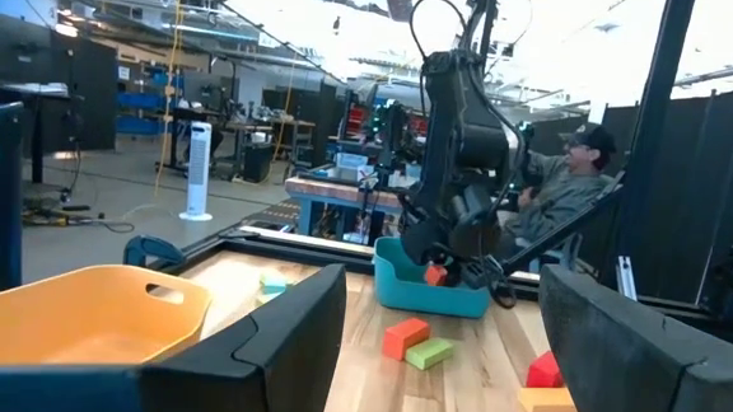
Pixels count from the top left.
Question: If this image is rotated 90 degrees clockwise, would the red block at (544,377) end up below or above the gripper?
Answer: Below.

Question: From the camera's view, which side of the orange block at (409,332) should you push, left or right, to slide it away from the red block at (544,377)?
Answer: Right.

